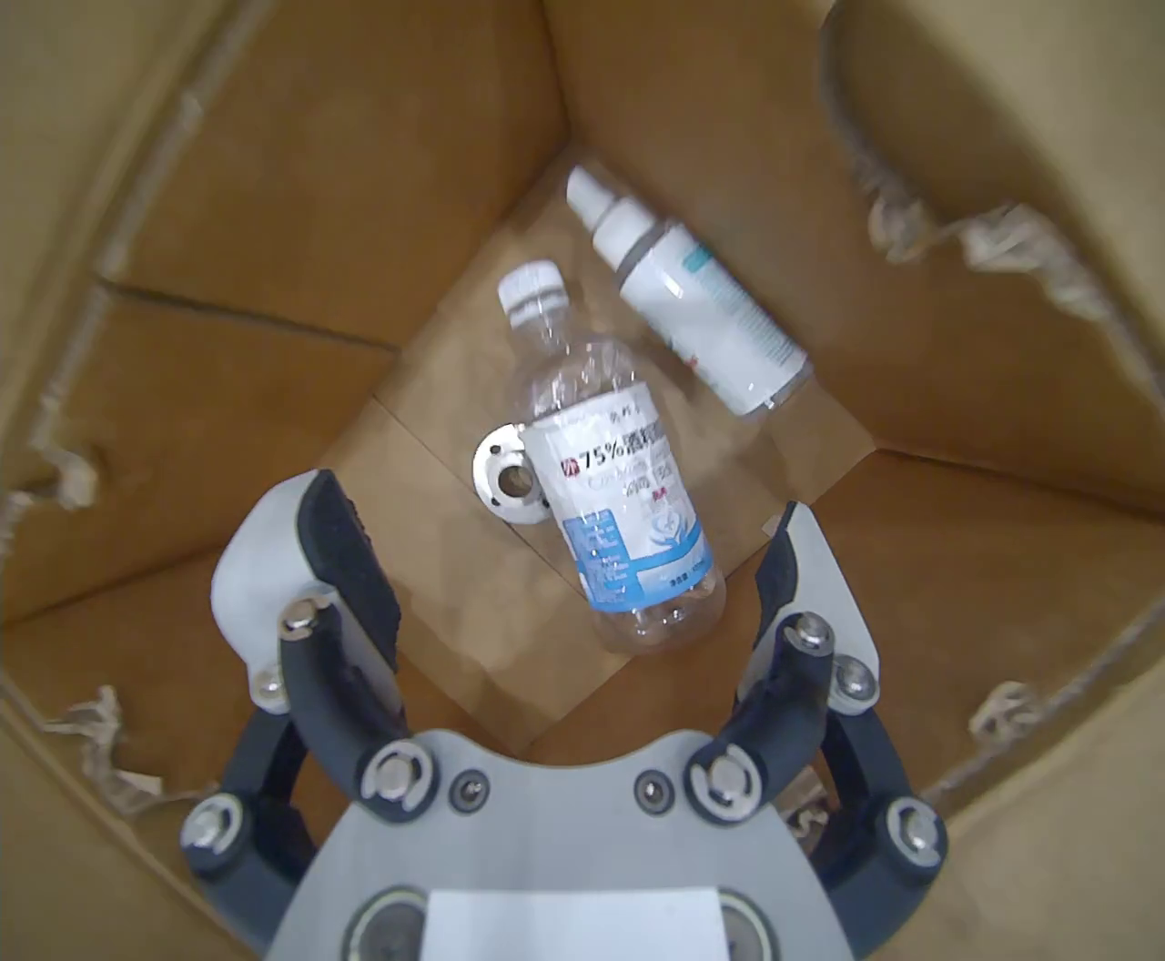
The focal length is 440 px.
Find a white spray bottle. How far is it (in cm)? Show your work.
Location: (700, 309)
Edge pixels: (643, 319), (711, 253)
Size in the image = √((711 − 643)² + (319 − 253)²) = 95 px
Actual size ≈ 3.9 cm
Distance from the camera = focal length × actual size / size in the image = 440 × 3.9 / 95 = 18.1 cm
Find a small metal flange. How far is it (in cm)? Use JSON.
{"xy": [502, 473], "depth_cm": 24.5}
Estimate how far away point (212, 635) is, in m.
0.20
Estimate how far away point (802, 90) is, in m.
0.09
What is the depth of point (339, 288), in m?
0.17
